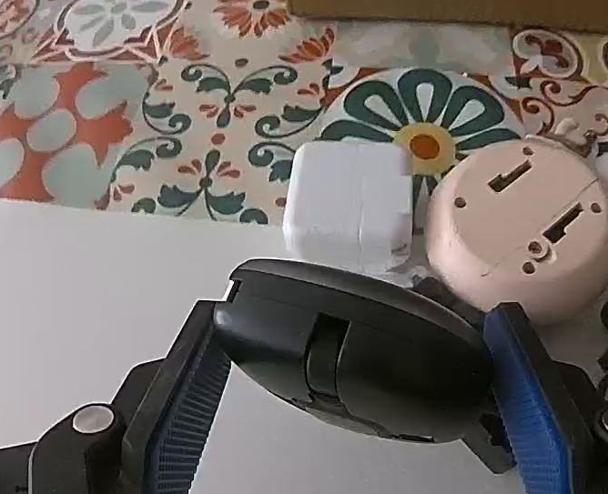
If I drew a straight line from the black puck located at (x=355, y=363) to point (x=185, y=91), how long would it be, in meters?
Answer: 0.204 m
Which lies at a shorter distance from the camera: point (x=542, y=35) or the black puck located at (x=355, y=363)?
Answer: the black puck located at (x=355, y=363)
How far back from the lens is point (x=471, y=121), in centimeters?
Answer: 23.7 cm
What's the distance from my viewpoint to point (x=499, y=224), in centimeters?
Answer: 17.5 cm
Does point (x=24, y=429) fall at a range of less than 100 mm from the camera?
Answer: no
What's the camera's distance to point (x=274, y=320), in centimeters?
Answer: 10.5 cm
